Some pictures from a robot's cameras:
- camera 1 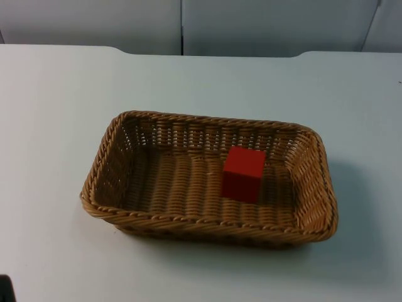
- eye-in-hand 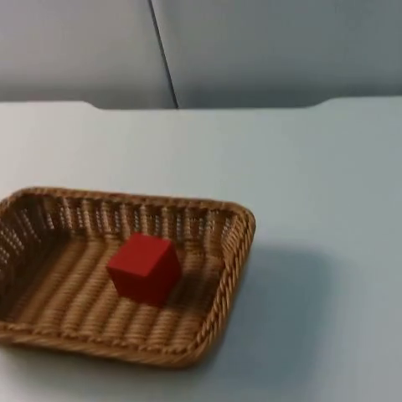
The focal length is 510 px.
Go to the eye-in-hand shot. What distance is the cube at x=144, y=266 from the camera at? 50.4 cm
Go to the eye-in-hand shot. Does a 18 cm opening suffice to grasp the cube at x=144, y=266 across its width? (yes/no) Yes
